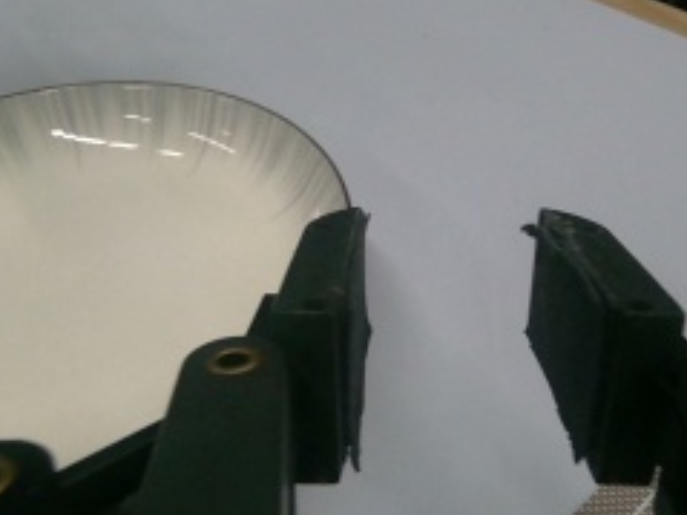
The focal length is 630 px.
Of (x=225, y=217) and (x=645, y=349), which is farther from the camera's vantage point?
(x=225, y=217)

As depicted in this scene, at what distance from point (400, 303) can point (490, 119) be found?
0.147 meters

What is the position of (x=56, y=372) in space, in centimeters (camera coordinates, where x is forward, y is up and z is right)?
(21.4, -3.8, -9.3)

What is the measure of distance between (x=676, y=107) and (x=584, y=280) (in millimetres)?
326

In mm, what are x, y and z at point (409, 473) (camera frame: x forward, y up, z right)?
(190, -66, 21)

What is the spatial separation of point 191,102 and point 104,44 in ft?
0.544

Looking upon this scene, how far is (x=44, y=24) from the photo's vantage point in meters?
0.410

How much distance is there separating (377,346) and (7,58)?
0.968 feet

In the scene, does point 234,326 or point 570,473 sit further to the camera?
point 234,326

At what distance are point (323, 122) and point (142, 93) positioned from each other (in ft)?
0.329

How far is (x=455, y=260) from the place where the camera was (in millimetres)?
257

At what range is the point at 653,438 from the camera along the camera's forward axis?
0.075 metres

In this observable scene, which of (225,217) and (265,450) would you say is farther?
(225,217)

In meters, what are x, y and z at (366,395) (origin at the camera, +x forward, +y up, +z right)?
(0.211, -0.046, 0.008)

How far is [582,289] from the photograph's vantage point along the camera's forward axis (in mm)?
80

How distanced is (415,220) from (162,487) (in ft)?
0.751

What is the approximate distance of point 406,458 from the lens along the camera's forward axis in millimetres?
194

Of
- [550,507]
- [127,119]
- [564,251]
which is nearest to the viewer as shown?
[564,251]

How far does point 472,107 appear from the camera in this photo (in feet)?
1.137

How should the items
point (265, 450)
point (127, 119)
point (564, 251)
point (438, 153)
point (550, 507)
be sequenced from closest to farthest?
point (265, 450) → point (564, 251) → point (550, 507) → point (127, 119) → point (438, 153)

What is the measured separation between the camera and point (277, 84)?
1.195ft

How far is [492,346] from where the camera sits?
0.225 m

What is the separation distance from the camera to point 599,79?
0.372m
